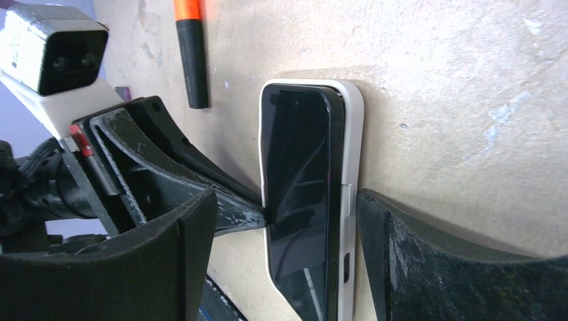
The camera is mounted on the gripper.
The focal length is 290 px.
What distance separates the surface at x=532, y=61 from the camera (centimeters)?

9.1 cm

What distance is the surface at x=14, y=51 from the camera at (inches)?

6.0 in

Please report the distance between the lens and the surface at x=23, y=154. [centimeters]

54.8 cm

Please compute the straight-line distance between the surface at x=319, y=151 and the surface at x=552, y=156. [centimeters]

8.6 cm

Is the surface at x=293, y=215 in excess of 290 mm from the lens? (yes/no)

no

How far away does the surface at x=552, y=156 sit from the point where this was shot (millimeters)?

91 mm

